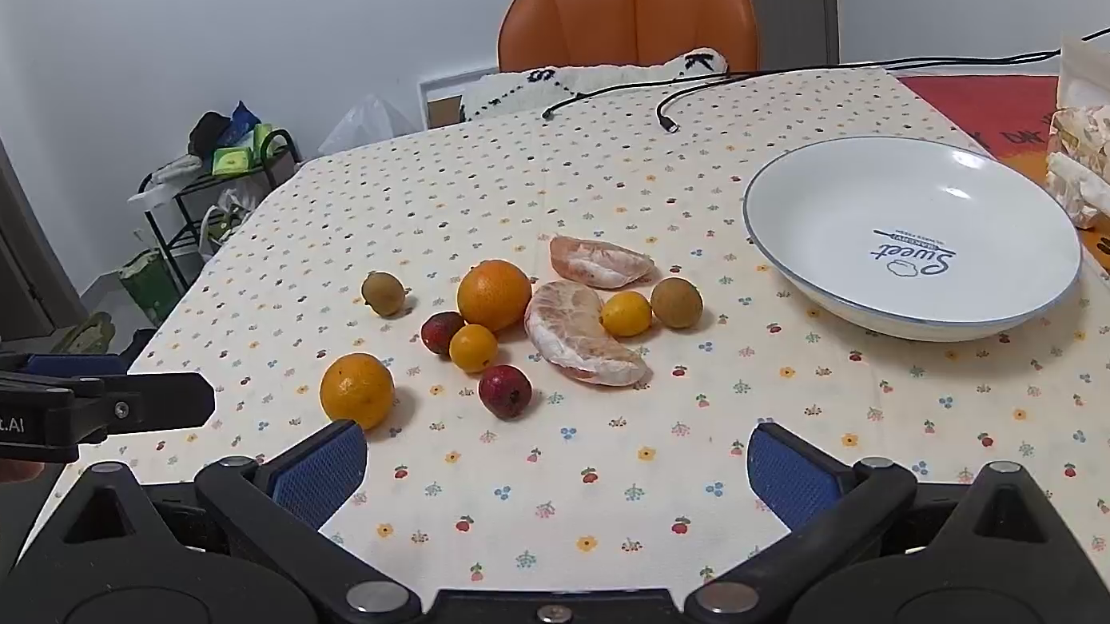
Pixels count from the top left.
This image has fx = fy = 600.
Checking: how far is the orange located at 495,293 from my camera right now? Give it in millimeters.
320 mm
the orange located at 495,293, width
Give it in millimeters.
39 mm
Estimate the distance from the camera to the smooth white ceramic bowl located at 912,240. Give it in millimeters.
322 mm
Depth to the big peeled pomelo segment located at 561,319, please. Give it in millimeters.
309 mm
